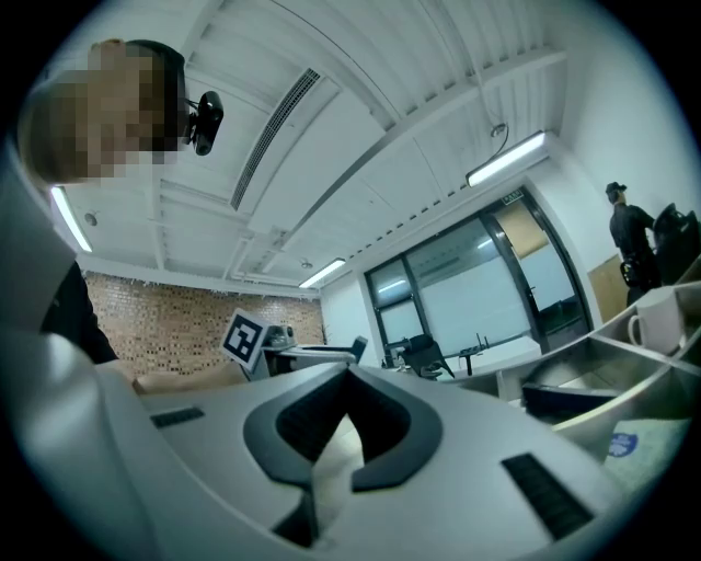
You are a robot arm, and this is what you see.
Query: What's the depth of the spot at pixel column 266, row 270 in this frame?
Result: Maybe 3073 millimeters.
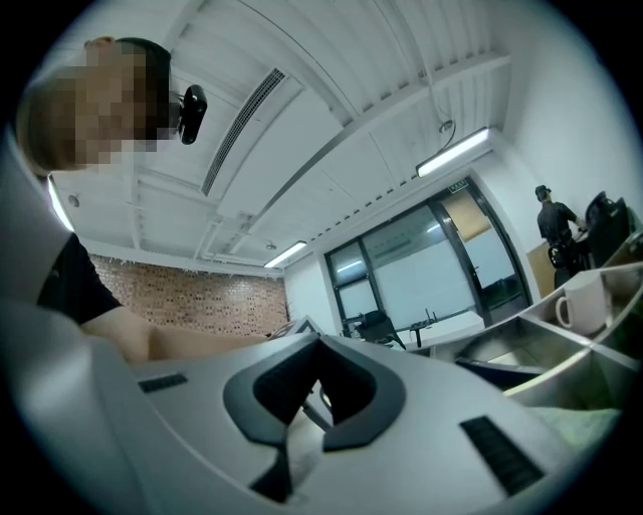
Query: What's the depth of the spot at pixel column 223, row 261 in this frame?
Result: Maybe 3204 millimeters.
